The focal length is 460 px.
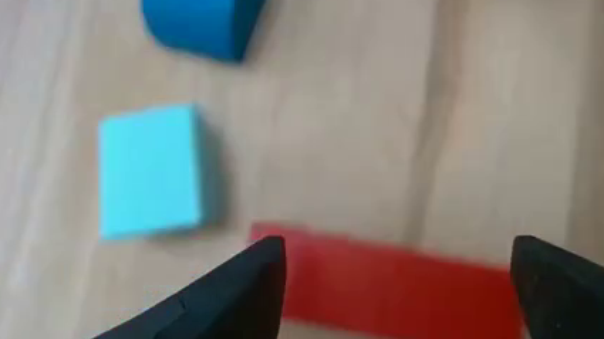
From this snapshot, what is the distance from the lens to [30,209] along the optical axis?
155 mm

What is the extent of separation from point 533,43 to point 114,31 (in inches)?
5.34

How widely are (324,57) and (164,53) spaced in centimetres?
5.3

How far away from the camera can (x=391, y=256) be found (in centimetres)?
12.2

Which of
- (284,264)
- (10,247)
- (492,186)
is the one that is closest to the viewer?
(284,264)

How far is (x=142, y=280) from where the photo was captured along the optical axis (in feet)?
0.47

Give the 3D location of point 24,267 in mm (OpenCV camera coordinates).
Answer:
(-86, 31, 152)

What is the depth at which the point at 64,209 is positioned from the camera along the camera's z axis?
0.502 ft

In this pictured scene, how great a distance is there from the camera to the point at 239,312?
7.9 centimetres

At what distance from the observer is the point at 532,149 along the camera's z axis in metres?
0.13

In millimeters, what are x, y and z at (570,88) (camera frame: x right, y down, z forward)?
(81, -24, 131)

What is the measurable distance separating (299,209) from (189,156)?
0.114 ft

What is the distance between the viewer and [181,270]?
14.2 centimetres

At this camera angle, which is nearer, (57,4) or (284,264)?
(284,264)

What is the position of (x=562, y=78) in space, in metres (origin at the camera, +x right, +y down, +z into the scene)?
(0.078, -0.028, 0.132)

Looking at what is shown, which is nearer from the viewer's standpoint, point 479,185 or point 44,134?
point 479,185

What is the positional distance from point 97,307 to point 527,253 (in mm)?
124

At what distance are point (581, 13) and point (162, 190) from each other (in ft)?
0.44

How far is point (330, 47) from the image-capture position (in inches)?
5.78

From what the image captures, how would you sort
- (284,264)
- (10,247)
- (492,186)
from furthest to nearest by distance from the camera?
(10,247) → (492,186) → (284,264)

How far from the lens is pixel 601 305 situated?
2.62 inches

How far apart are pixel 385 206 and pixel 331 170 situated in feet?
0.06
